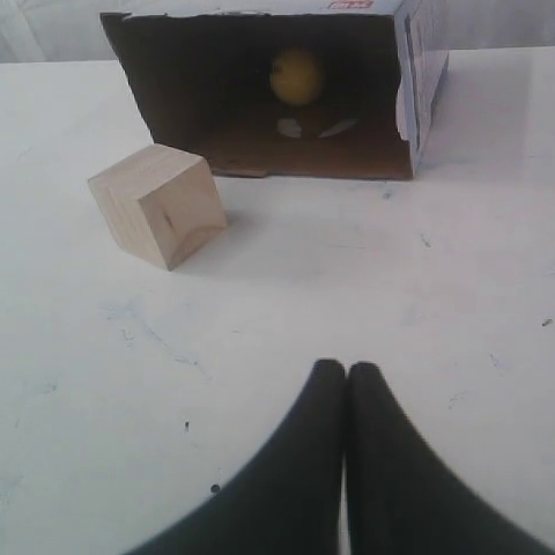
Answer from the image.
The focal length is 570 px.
**Does a 1.3 inches opening suffice to grasp the yellow tennis ball located at [297, 74] across its width?**
no

**What would you say the width of the pale wooden cube located at [158, 201] is?**
3.4 inches

